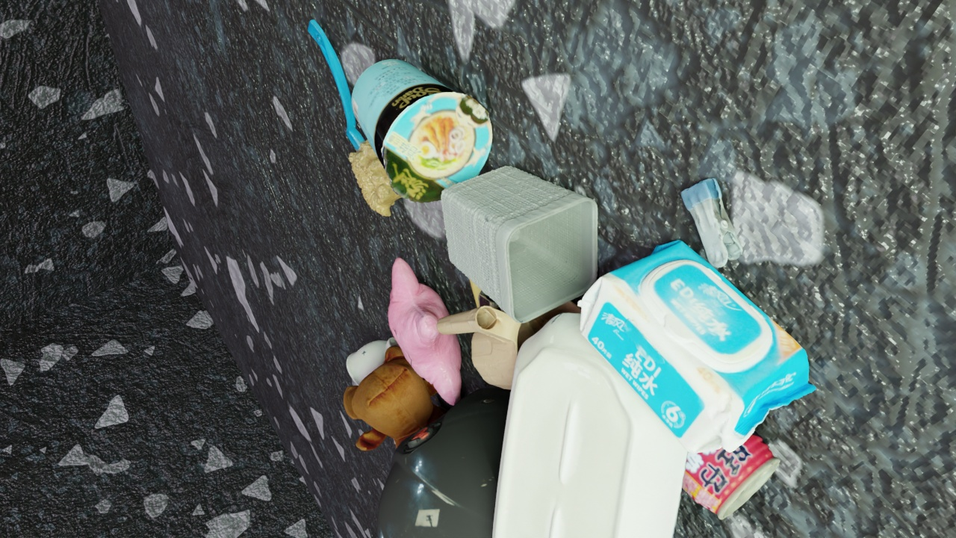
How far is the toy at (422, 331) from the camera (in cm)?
86.7
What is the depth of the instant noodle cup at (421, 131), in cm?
65.0
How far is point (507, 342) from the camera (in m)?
0.596
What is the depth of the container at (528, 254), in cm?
58.7
